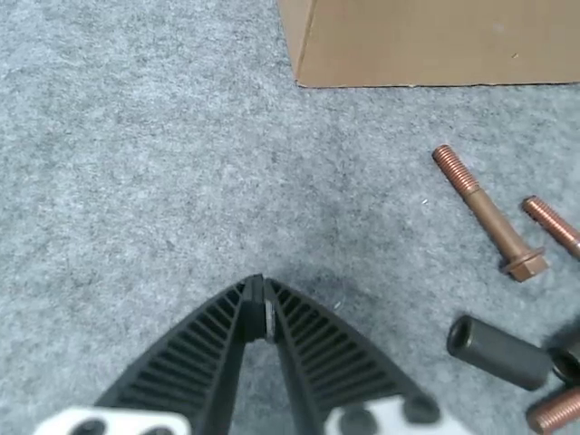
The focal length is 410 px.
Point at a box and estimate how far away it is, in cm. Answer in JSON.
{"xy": [345, 43], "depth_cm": 19.6}
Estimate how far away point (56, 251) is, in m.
0.16
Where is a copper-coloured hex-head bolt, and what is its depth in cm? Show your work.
Pixel: (526, 262)
Edge pixels: (440, 169), (535, 273)
Size in the image = √((535 - 440)² + (273 - 169)²) = 141 px
Real size ≈ 6.5 cm
Distance = focal length × real size / size in the image = 410 × 6.5 / 141 = 18.9 cm
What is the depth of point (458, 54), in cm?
21.4
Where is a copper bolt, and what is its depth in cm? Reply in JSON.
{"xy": [560, 411], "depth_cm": 16.1}
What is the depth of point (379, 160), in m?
0.21
